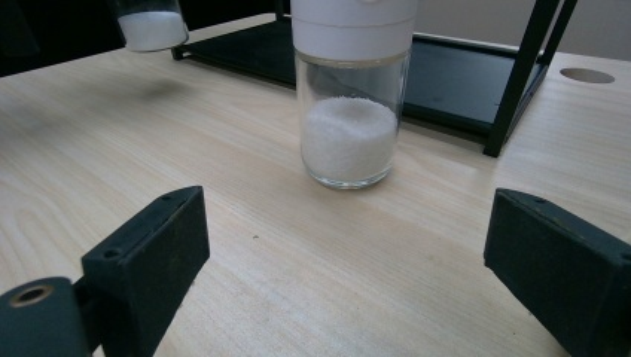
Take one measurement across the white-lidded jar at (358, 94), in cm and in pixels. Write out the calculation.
True span: about 5.5 cm
Edges: (298, 94), (402, 94)
Span in pixels = 402 - 298 = 104 px
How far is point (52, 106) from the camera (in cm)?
31.0
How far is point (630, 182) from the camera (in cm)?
20.2
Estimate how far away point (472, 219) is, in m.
0.179
